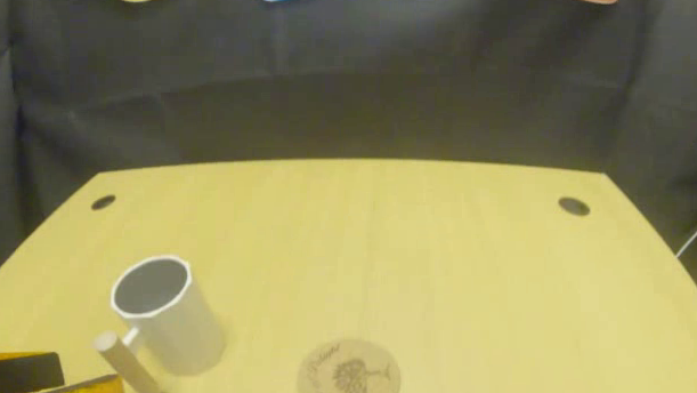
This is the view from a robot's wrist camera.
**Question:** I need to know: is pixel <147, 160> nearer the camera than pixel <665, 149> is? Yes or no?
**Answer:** no

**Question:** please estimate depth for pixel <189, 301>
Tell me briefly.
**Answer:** 25.2 cm, roughly.

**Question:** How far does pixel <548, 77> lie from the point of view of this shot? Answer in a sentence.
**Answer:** It's about 55.8 cm away.

